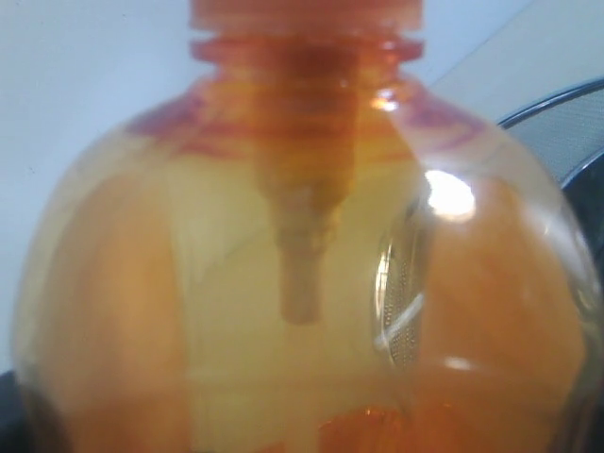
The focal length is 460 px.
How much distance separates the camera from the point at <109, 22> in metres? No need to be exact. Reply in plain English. It's roughly 0.37 metres from the lens.
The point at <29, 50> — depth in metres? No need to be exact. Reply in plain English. Approximately 0.35 metres.
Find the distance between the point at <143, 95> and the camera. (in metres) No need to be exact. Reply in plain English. Approximately 0.39 metres.
